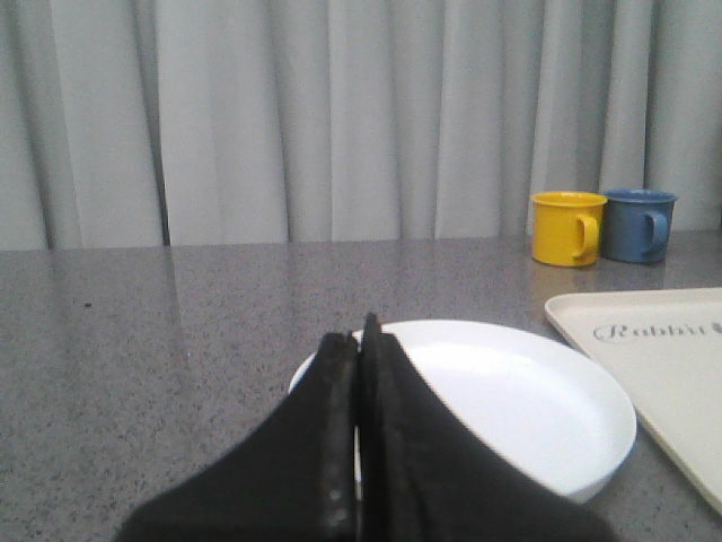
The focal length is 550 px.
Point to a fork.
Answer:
I don't see the fork anywhere in the frame.
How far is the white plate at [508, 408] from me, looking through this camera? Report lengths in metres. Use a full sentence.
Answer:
The z-distance from the camera to the white plate at [508, 408] is 0.325 meters.
